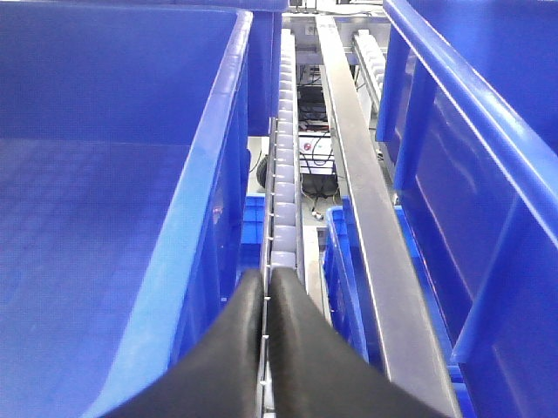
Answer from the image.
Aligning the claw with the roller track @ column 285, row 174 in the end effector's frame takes 3 centimetres right and 10 centimetres down.
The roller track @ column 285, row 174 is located 39 centimetres from the end effector's fingertips.
